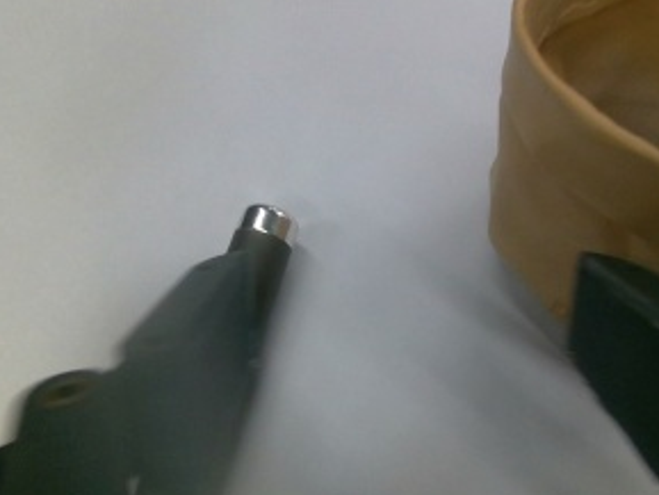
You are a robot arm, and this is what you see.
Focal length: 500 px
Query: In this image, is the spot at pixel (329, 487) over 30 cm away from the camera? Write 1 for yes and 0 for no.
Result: 0
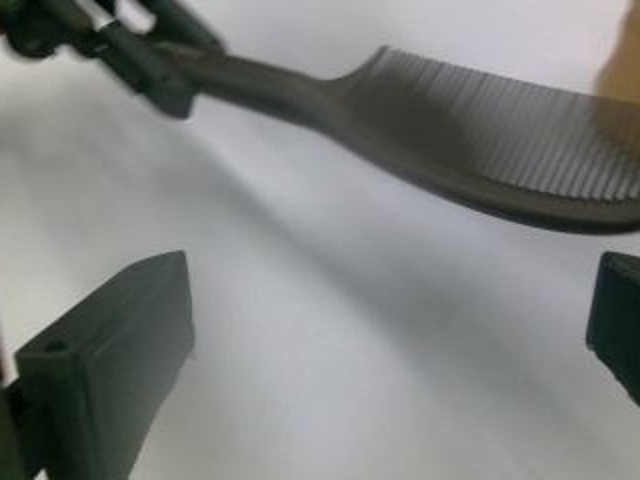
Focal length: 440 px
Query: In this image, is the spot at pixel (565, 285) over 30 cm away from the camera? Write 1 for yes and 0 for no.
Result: 0
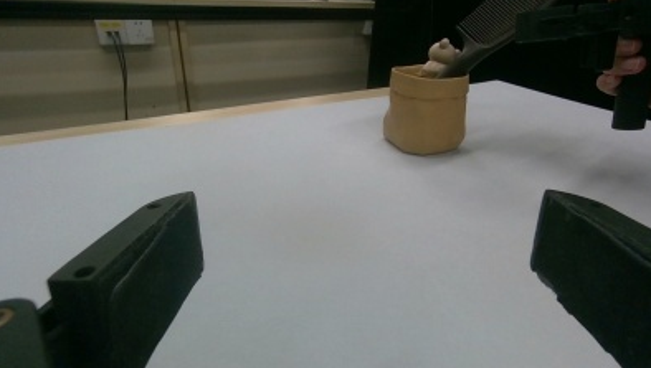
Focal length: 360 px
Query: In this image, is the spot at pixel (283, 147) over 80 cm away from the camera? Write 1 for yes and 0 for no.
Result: 0
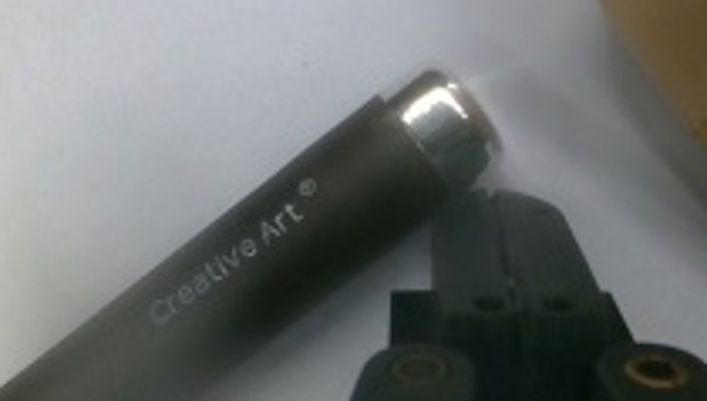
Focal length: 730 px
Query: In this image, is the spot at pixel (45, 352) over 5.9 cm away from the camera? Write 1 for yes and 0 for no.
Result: 1
